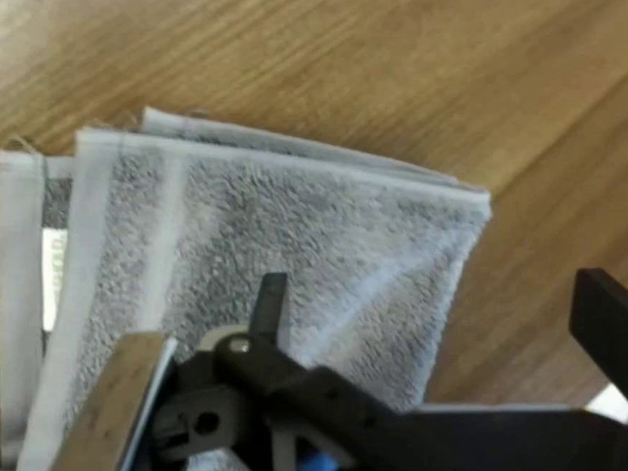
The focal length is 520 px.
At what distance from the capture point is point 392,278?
0.687 feet

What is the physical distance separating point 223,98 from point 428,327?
0.414ft

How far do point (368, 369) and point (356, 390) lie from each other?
0.458 ft

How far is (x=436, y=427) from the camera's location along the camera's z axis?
0.266 ft

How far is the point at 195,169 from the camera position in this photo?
188 mm

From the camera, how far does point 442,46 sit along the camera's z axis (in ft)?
0.710

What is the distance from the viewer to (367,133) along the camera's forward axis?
217 millimetres

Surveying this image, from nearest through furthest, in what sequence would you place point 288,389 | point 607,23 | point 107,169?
point 288,389 → point 107,169 → point 607,23

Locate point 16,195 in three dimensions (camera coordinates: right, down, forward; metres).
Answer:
(-0.100, -0.013, 0.184)

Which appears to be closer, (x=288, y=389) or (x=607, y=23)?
(x=288, y=389)

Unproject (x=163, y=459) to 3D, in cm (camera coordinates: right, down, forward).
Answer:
(-3.1, 4.6, 11.0)

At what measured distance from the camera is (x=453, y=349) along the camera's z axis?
0.256m

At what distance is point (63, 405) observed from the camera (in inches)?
7.43

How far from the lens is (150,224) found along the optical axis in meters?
0.188

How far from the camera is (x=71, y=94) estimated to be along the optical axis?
0.185 metres

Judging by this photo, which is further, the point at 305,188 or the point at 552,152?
the point at 552,152

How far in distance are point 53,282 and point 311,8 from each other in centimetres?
13.8

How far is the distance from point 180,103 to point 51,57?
0.043m

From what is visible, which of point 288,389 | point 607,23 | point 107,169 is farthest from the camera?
point 607,23

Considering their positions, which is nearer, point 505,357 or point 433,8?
point 433,8

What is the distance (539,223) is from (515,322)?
0.053 meters

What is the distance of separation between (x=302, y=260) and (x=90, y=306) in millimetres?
75

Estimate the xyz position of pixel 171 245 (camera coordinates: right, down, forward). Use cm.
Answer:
(-5.1, 0.4, 19.3)
